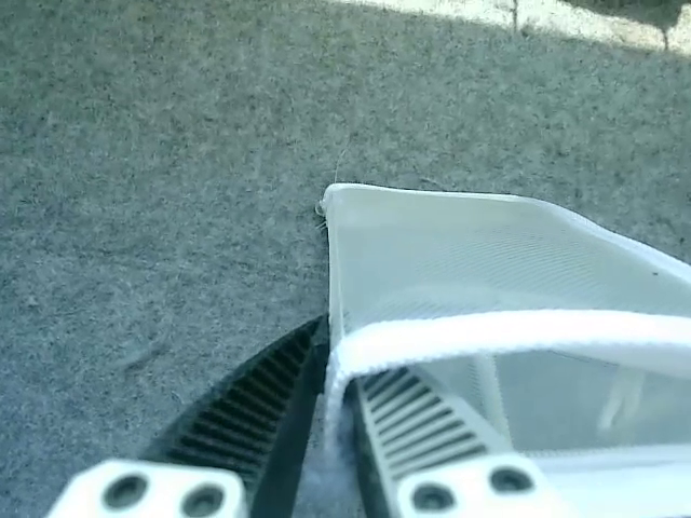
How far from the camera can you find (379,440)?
0.089 metres

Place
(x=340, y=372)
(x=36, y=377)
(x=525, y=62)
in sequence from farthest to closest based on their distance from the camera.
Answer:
(x=525, y=62), (x=36, y=377), (x=340, y=372)

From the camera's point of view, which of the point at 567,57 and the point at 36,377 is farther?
the point at 567,57

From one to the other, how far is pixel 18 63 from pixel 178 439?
329 mm

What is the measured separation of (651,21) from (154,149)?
1.076 feet

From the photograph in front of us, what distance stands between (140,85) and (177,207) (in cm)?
8.3

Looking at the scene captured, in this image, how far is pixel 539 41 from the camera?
312 millimetres

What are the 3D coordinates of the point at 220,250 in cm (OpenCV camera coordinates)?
(-7.6, -0.5, 29.7)

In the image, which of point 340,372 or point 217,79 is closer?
point 340,372

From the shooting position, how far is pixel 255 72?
1.020ft

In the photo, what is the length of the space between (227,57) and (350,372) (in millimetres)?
268

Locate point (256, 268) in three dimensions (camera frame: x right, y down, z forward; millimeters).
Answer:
(-54, 6, 296)

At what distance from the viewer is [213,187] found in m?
0.302

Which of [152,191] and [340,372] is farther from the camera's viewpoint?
[152,191]

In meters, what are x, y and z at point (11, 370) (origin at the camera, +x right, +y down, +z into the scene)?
(-0.198, 0.066, 0.289)

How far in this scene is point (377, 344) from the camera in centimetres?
10.7

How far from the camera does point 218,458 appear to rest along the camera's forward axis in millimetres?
84

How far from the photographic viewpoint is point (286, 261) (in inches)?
11.65

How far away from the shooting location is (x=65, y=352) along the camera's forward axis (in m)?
0.291

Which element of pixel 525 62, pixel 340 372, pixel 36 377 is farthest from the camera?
pixel 525 62

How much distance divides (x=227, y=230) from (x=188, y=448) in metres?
0.223

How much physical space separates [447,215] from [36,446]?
0.276 metres

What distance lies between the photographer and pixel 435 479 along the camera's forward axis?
0.241 feet
